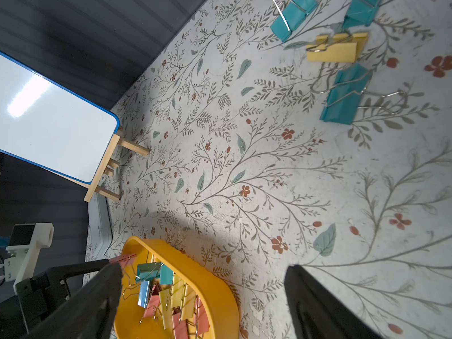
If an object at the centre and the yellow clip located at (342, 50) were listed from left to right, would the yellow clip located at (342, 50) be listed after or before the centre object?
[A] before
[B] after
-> B
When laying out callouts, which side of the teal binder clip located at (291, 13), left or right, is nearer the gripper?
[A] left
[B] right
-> A
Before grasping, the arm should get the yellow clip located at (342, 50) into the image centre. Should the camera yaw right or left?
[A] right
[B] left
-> A
